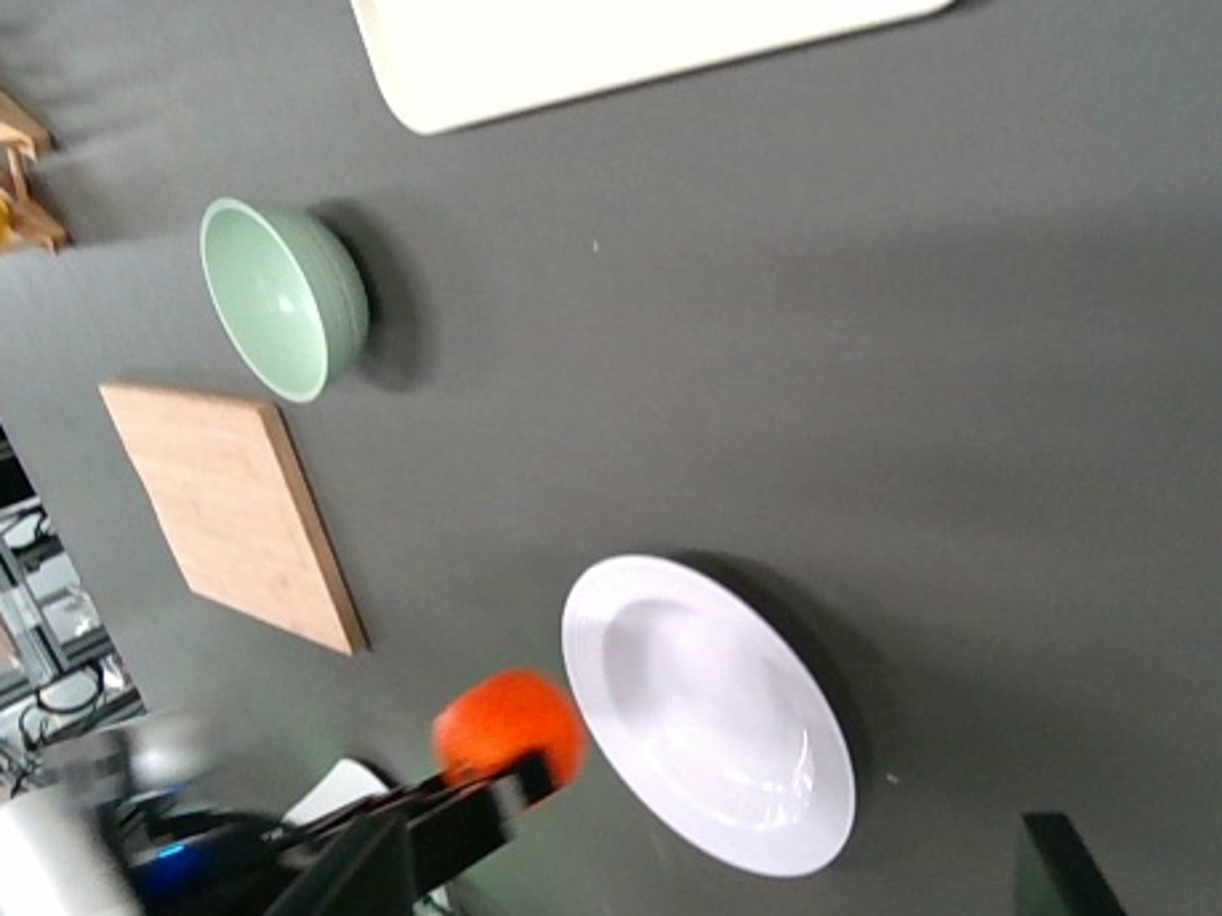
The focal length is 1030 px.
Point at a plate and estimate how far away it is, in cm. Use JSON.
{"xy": [709, 714], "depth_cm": 64.2}
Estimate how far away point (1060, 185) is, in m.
0.38
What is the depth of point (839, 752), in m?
0.54
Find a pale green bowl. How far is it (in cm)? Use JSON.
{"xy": [278, 296], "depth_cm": 70.6}
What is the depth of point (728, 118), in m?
0.46
